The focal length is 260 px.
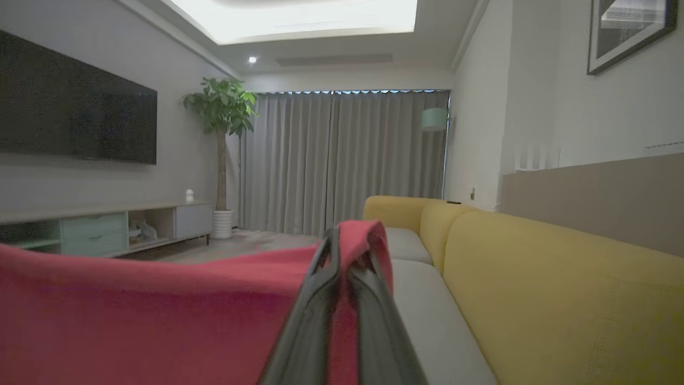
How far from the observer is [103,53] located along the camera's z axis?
199.0 centimetres

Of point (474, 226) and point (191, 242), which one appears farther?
point (191, 242)

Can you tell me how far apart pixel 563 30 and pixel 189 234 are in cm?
329.1

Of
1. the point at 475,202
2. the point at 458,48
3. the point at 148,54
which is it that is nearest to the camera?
the point at 475,202

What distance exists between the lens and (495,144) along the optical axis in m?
1.67

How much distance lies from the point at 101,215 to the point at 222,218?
1.42m

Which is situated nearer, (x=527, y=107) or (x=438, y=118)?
(x=527, y=107)

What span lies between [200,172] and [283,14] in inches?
76.57

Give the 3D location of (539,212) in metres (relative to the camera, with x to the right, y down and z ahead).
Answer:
(0.849, -0.007, 1.117)

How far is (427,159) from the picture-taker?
11.272 feet

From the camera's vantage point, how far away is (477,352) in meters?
0.70

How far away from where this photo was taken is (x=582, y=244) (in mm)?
543

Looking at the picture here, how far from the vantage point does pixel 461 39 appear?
2668mm

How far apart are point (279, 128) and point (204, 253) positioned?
205.8 centimetres

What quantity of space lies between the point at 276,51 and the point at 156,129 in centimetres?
165.7

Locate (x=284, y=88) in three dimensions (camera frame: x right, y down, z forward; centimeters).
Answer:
(-82.5, -175.7, 367.6)

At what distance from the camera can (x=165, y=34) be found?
2516 mm

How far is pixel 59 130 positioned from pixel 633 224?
2915 mm

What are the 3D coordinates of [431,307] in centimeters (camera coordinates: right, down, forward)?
(30.9, 32.8, 91.5)

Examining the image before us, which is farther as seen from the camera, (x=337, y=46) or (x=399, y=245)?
(x=337, y=46)

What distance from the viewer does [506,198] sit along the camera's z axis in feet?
4.84

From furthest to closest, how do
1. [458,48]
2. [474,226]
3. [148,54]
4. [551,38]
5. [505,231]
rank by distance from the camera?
1. [458,48]
2. [148,54]
3. [551,38]
4. [474,226]
5. [505,231]

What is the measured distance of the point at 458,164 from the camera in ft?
8.69
